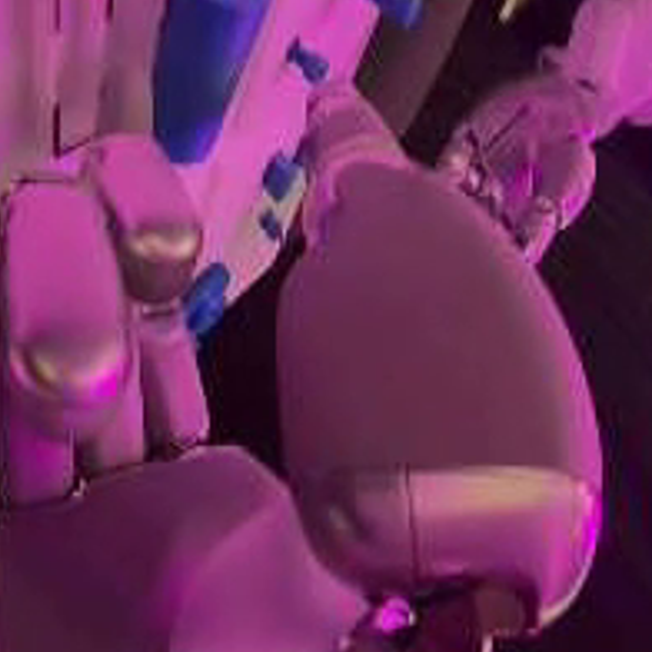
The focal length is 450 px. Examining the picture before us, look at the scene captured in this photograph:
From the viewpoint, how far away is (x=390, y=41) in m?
0.383

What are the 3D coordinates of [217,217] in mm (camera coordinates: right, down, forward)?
(-70, -56, 283)

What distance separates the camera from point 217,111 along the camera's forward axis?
0.144m

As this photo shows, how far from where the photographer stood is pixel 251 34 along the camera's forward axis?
125 mm

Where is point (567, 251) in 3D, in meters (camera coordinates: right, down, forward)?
(0.862, -0.170, 1.510)

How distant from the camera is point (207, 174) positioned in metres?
0.236

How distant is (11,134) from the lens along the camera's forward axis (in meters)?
0.111

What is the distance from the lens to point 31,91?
10.8cm

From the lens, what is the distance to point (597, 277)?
1531mm

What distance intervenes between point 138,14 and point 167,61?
1.6cm

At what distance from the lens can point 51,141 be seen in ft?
0.410

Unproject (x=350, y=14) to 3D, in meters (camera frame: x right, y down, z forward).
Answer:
(0.022, -0.158, 0.262)

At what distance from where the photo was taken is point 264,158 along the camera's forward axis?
0.285 metres
